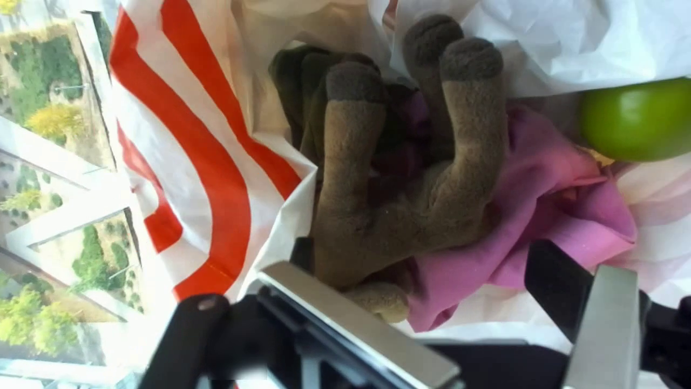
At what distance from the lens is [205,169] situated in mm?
206

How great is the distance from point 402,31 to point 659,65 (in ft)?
0.379

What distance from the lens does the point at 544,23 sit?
0.189m

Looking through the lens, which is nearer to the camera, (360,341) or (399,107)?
(360,341)

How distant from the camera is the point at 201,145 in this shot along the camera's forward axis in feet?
0.666

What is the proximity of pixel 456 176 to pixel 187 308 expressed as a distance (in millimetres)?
113

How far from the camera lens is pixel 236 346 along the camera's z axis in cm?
10.6

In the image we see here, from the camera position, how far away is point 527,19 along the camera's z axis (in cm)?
19.1

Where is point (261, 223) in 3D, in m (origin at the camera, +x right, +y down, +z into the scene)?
(-0.046, 0.015, 0.215)

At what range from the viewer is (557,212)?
243 millimetres

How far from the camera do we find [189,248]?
0.756ft

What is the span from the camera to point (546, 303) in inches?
5.77

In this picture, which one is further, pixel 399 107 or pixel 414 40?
pixel 399 107

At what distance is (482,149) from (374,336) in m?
0.099

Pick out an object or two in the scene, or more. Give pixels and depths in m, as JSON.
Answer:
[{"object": "pink cloth", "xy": [518, 216], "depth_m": 0.206}, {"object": "brown plush toy", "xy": [405, 226], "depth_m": 0.175}]

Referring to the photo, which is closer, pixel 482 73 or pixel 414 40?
pixel 482 73

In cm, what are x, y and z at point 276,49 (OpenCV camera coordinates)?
(-4.0, -8.3, 22.4)

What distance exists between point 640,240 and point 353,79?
202 mm
